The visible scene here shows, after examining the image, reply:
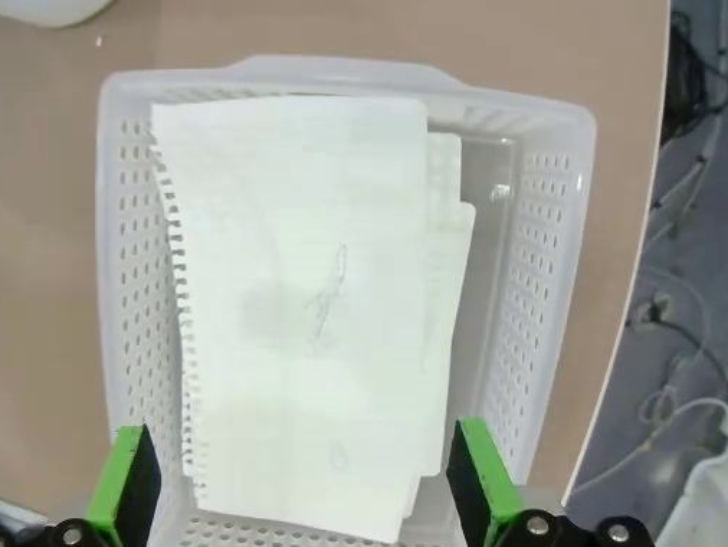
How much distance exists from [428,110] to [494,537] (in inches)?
7.32

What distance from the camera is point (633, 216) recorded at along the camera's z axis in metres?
0.282

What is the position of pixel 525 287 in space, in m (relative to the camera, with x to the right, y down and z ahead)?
(0.083, 0.006, 0.260)

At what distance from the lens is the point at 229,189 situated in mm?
268

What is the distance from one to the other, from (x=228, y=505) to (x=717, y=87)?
1.411 meters

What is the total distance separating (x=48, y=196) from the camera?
0.935ft

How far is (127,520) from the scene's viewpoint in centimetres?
9.8

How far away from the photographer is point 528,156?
26.5cm

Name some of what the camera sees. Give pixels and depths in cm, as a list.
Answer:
- white perforated plastic basket [128,292]: 24.3 cm

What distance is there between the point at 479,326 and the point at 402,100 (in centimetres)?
14.0

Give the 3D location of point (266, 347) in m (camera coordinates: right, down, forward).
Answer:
(-0.057, 0.043, 0.300)

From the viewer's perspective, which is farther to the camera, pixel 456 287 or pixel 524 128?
pixel 456 287

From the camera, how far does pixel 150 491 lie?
11.8cm

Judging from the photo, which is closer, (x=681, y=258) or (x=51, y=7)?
(x=51, y=7)

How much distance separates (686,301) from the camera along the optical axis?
119.8 cm

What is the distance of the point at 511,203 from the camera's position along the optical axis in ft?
0.921

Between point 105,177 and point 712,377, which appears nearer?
point 105,177

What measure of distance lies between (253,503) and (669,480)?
1.481 meters
